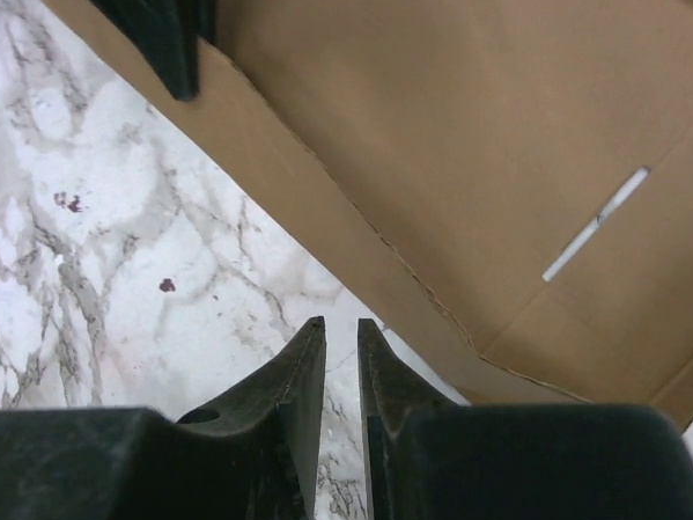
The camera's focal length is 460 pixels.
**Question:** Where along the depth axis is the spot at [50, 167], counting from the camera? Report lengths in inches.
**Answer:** 10.7 inches.

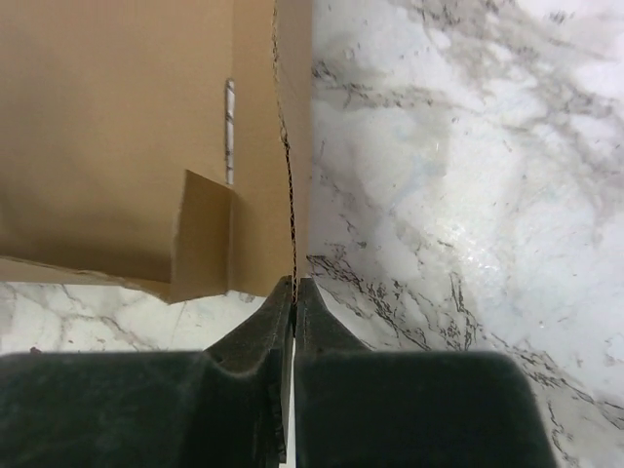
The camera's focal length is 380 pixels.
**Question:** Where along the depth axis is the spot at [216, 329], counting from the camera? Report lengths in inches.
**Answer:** 8.9 inches.

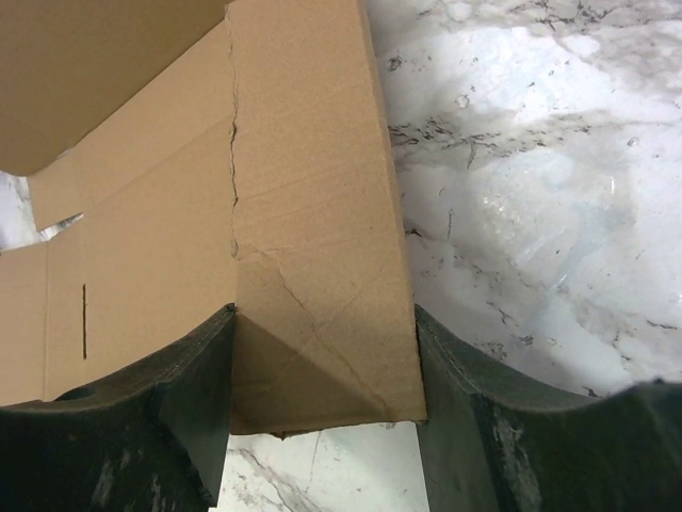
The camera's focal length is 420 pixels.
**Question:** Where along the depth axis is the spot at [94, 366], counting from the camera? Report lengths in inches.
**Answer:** 11.0 inches.

